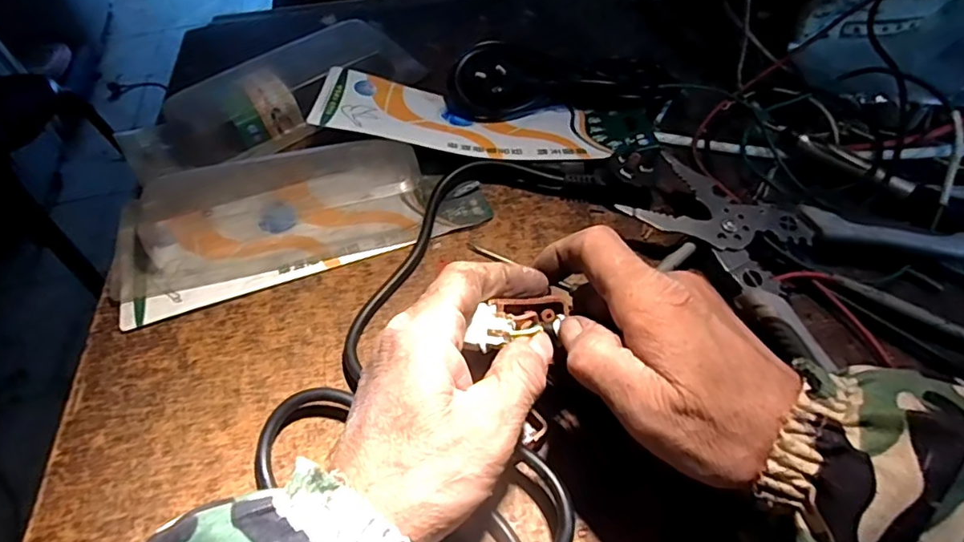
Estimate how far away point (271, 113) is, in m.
0.43
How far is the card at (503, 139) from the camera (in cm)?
41.8
